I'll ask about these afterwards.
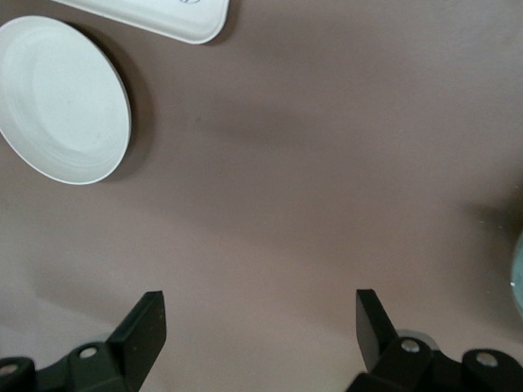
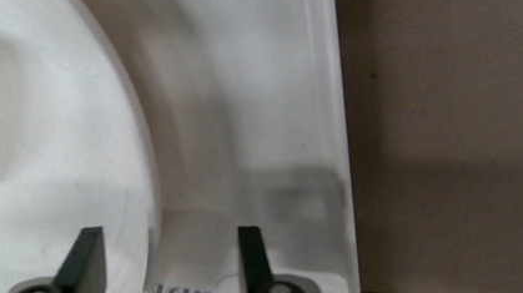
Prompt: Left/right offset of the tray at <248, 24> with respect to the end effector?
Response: right by 1.0 inches

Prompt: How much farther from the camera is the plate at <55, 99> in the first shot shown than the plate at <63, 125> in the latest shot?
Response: 10.1 inches

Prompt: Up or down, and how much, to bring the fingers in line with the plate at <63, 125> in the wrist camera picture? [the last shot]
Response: up by 1.5 inches

